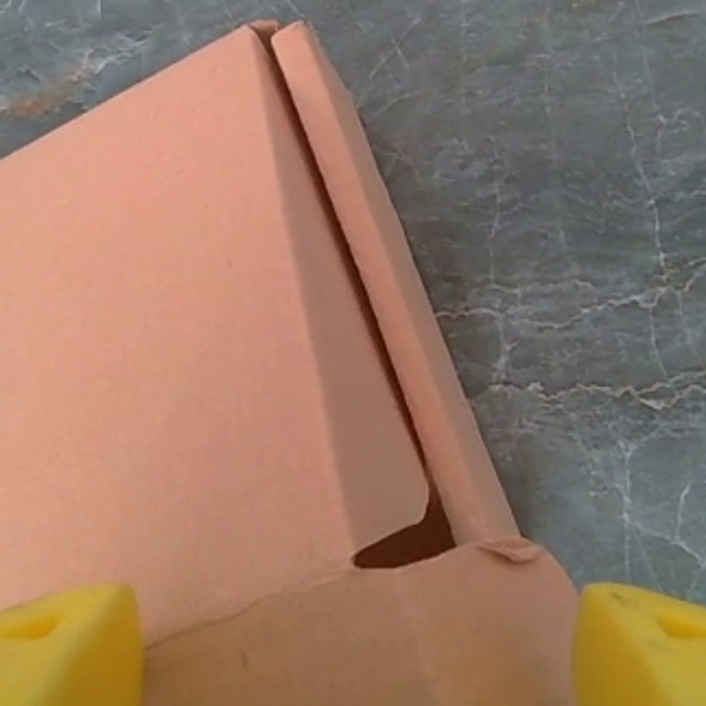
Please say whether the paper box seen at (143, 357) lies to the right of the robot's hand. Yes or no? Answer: No.
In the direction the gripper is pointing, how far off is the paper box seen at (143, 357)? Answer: 1.5 inches.
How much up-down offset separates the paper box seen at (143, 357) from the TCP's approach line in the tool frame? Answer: Up: 0.5 inches.
